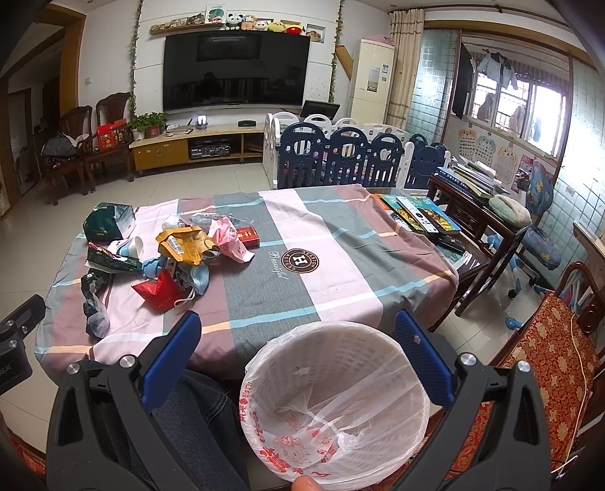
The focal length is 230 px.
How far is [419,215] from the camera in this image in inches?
26.61

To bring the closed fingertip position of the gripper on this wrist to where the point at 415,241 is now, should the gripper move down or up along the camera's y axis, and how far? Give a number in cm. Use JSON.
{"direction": "up", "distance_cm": 4.7}

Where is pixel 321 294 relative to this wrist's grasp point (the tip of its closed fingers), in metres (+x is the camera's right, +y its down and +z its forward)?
(0.041, 0.059, 0.315)

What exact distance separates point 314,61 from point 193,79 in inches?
57.41

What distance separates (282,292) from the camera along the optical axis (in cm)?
43.7

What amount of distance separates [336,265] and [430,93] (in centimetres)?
294.8

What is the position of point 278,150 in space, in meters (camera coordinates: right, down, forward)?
(-0.153, -0.695, 1.610)

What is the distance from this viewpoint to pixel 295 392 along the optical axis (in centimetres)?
44.1

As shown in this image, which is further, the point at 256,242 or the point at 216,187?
the point at 216,187

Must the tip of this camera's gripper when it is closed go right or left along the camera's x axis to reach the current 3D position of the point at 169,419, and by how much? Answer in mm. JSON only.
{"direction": "left", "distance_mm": 145}

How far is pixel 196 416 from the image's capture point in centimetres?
20.4

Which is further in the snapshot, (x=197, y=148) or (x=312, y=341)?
(x=197, y=148)

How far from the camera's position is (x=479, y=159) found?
260.5 cm

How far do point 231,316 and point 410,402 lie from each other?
13.41 inches

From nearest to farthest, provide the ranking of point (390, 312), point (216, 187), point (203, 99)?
1. point (390, 312)
2. point (216, 187)
3. point (203, 99)

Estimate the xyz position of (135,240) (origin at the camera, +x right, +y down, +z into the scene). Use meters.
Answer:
(-0.380, -0.012, 0.440)

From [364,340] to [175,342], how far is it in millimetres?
355

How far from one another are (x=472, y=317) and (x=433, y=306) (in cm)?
80.4

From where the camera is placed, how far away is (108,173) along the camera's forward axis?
2051 mm

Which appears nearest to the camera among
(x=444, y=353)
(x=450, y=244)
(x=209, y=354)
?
(x=444, y=353)

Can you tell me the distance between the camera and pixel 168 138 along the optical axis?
1.894 m

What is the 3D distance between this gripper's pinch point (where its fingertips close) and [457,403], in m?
0.096

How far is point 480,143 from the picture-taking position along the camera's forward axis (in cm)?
250.1

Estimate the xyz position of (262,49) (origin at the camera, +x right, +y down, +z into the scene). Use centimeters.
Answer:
(-42.3, -223.5, 192.8)

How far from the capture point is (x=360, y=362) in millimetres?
394

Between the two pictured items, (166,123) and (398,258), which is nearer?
(398,258)

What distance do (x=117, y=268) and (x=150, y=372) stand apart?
461 millimetres
